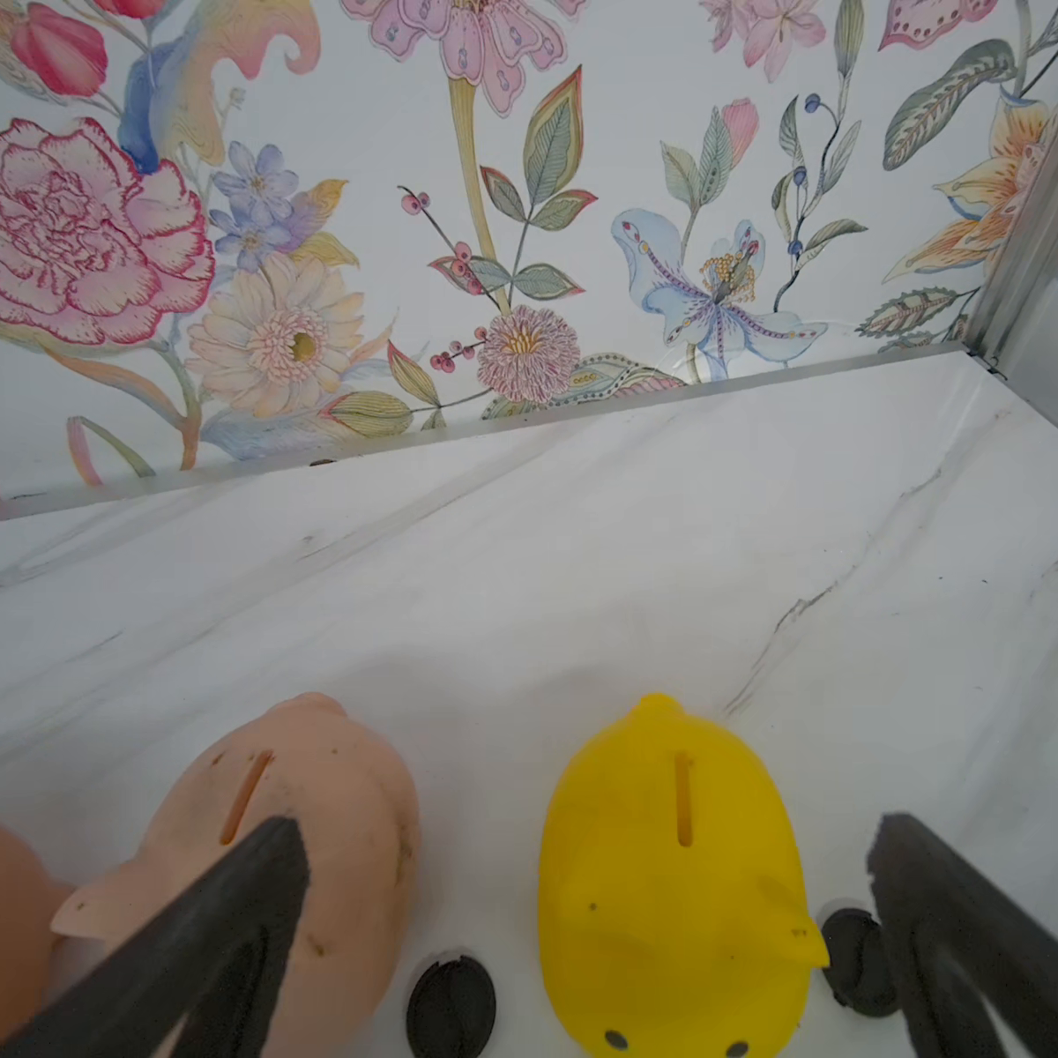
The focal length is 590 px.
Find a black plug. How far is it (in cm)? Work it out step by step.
Position in the image: (450, 1003)
Endpoints: (406, 1004), (496, 1004)
Size in pixels = 496 − 406 = 90 px
True size ≈ 3.7 cm
Depth = focal length × true size / size in pixels = 590 × 3.7 / 90 = 24.3 cm
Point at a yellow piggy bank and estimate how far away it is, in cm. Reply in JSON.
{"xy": [667, 880], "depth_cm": 17.9}
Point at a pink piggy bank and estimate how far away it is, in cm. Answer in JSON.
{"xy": [319, 805], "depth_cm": 20.7}
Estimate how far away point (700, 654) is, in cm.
35.3
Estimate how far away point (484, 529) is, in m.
0.420
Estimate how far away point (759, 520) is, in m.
0.425
